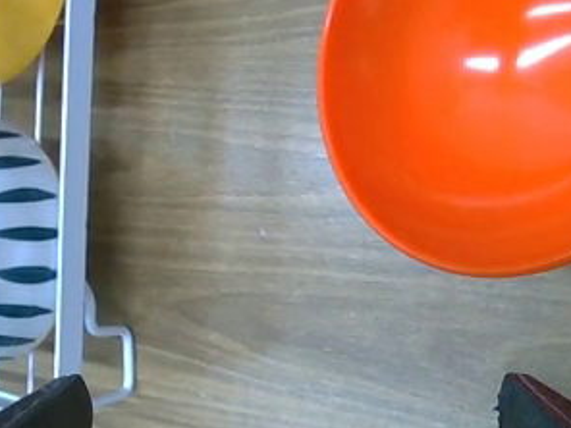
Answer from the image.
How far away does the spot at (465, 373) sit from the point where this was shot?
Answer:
286mm
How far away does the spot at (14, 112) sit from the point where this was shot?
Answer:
416mm
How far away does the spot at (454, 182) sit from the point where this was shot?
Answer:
209mm
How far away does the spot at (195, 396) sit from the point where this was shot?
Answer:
352mm
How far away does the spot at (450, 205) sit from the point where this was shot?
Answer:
205mm
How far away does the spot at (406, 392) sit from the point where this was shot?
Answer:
298mm
